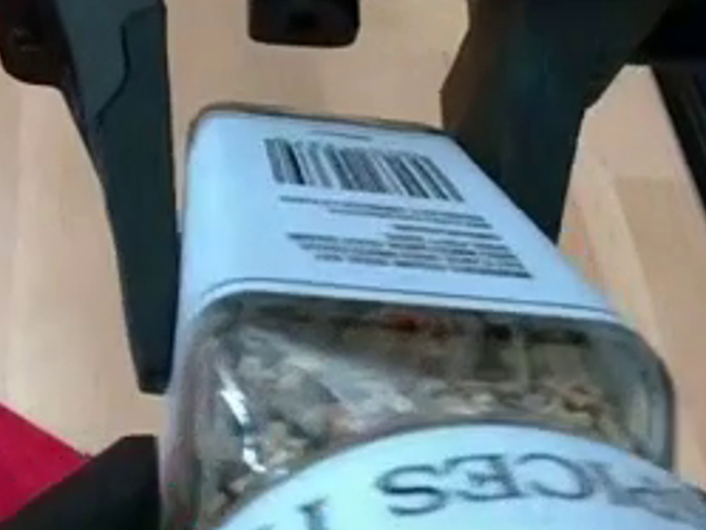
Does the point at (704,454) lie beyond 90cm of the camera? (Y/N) N
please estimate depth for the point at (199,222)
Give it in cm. about 10.1cm
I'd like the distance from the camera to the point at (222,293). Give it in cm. about 8.1cm
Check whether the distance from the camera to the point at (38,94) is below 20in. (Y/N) Y
